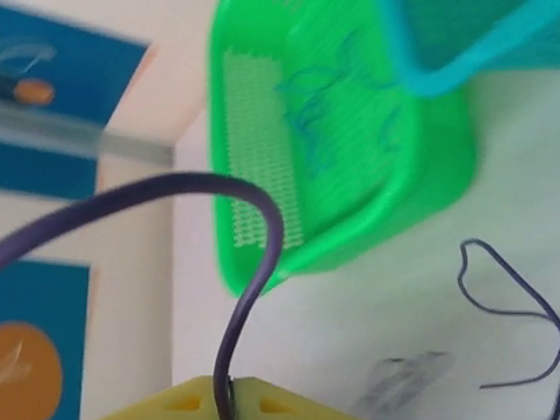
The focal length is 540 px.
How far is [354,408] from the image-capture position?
0.459 m

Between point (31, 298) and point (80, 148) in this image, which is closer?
point (31, 298)

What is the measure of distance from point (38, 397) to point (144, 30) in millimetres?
554

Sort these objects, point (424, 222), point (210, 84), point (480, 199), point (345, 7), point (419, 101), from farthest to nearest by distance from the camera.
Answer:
1. point (210, 84)
2. point (345, 7)
3. point (424, 222)
4. point (480, 199)
5. point (419, 101)

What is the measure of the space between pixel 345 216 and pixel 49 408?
55.4cm

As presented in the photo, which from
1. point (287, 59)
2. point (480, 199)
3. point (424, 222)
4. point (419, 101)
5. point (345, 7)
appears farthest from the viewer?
point (287, 59)

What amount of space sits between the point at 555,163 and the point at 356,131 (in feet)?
0.645

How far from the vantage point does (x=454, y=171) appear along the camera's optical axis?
368mm

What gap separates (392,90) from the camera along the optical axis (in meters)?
0.474

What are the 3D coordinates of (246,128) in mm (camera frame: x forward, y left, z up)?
(573, 37, 87)

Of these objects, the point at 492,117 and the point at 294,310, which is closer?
the point at 492,117

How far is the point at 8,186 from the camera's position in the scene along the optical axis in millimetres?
850

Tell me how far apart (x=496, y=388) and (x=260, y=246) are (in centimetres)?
23.9

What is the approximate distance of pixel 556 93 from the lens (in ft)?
1.141

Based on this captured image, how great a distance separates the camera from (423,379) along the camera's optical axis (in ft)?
1.319

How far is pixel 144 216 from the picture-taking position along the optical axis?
0.964 meters

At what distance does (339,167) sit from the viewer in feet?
1.720

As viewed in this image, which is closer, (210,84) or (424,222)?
(424,222)

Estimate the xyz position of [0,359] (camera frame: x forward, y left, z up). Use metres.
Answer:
(0.746, 0.411, -0.221)

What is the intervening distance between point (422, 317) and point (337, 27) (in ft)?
1.020

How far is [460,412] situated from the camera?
37.1 centimetres

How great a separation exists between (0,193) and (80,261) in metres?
0.172

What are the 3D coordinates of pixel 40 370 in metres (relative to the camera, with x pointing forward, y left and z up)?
(0.769, 0.361, -0.242)
